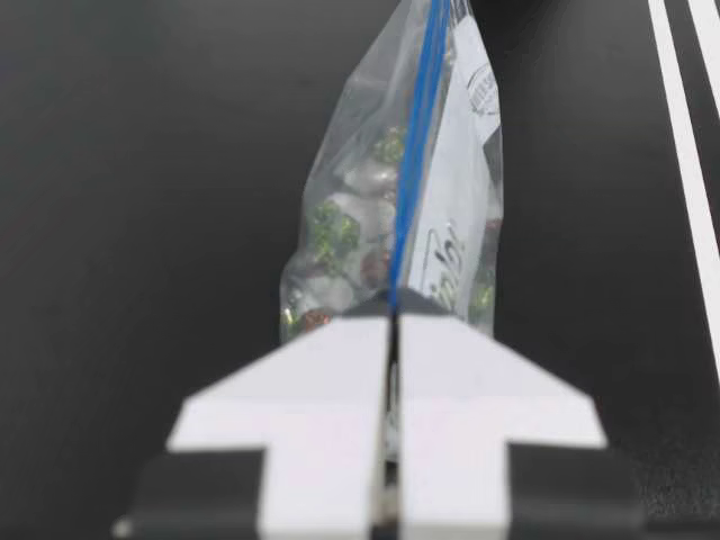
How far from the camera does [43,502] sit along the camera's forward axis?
0.242 meters

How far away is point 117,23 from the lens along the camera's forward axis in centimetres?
41.1

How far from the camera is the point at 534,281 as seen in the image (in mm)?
314

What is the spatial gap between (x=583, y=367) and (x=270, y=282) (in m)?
0.133

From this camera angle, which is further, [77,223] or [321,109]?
[321,109]

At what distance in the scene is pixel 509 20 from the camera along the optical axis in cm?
43.9

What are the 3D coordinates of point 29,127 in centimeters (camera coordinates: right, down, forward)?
(-17.4, -6.8, 35.3)

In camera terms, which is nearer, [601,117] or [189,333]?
[189,333]

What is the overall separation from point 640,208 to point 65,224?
0.266 m

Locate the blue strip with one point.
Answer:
(414,146)

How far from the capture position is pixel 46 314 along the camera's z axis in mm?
288

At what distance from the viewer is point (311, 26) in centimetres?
42.1

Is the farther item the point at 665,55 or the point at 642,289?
the point at 665,55

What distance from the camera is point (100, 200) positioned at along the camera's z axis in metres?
0.327

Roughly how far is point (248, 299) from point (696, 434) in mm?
184

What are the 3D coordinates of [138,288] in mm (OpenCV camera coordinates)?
(-101, 9, 298)

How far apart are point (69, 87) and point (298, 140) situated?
4.96 inches

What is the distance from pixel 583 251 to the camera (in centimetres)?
32.7
